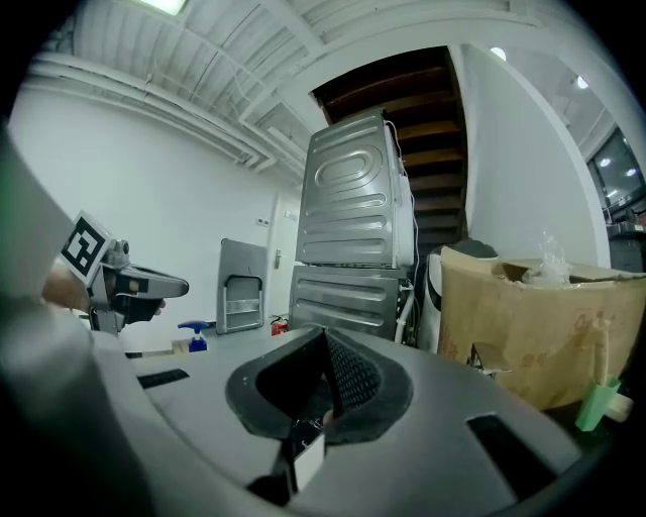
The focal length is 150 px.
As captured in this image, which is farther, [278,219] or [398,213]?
[278,219]

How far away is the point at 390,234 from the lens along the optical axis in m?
0.532

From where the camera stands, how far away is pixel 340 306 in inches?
23.67

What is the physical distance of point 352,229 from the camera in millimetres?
616

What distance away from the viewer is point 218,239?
169.3cm

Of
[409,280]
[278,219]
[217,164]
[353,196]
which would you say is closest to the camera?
[409,280]

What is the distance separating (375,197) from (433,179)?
4.478 feet

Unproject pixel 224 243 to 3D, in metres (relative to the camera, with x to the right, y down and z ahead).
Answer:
(-1.156, -0.122, 1.581)

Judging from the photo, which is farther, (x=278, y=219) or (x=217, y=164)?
(x=278, y=219)

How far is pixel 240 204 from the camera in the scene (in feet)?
6.320

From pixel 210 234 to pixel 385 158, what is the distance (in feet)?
6.458

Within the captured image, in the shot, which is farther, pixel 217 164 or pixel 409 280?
pixel 217 164

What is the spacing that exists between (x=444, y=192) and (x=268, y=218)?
2416mm

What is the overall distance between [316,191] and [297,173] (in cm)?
197.8

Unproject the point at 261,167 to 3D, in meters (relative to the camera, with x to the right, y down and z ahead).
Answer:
(-0.909, -1.264, 1.950)

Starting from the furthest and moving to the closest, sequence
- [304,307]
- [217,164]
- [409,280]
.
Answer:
1. [217,164]
2. [304,307]
3. [409,280]

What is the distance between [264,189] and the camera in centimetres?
223.9

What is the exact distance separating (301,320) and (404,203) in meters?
0.724

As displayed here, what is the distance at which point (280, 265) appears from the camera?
247.7cm

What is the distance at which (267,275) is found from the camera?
2.286 meters

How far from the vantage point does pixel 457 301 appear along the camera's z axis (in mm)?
334

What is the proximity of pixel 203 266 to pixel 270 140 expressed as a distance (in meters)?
1.690

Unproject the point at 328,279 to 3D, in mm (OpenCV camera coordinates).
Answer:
(16, 107, 651)
